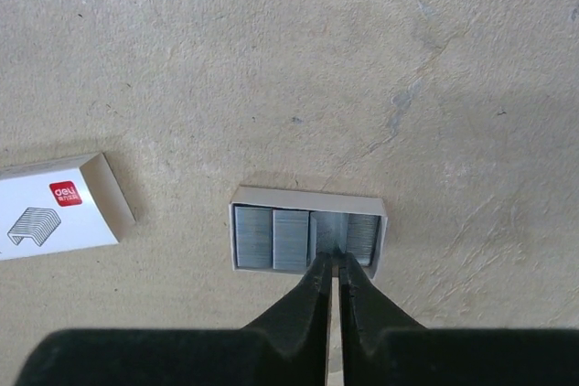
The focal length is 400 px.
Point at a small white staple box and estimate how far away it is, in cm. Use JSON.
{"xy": [45, 208], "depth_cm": 13.3}
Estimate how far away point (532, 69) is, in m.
0.128
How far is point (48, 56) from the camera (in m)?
0.124
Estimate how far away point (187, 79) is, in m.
0.128
